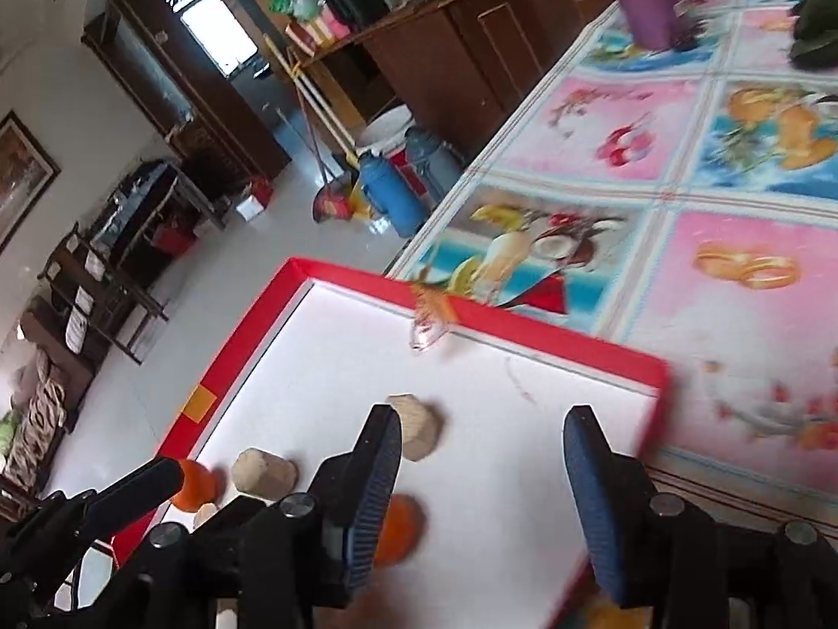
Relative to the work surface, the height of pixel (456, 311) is 3 centimeters.
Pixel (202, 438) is 2 centimeters above the work surface.
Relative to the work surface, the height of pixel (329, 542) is 11 centimeters.
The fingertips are 7 centimeters off the work surface.
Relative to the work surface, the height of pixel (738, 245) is 0 centimeters.
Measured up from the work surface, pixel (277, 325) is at 2 centimeters.
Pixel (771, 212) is 0 centimeters above the work surface.
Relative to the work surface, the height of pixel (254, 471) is 4 centimeters.
